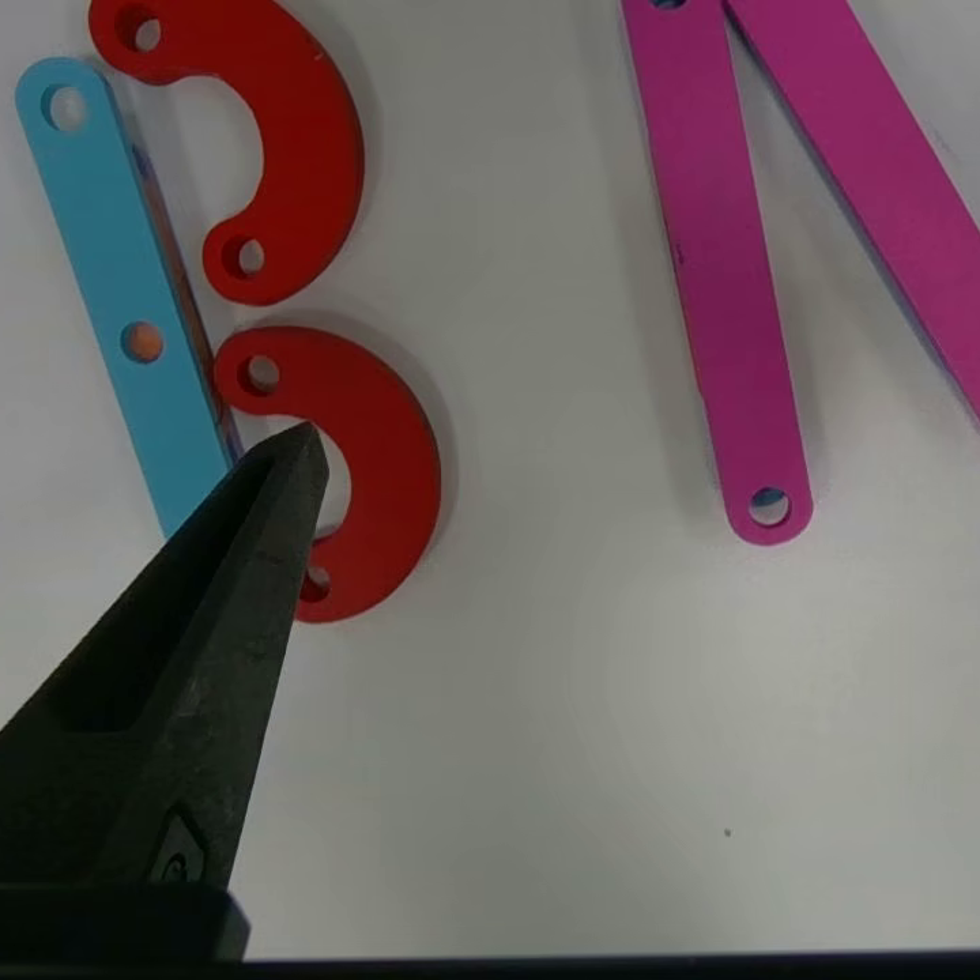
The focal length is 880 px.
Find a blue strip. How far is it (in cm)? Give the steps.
Location: (86, 158)
Opposite edges: (86, 305), (173, 275)
Apparent size = sqrt((173 - 86)^2 + (305 - 275)^2) = 92 px
Actual size: about 2.1 cm
Depth = focal length * actual size / apparent size = 880 * 2.1 / 92 = 20.1 cm
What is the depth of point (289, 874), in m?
0.237
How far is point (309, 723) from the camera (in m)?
0.227
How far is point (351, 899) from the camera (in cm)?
23.9
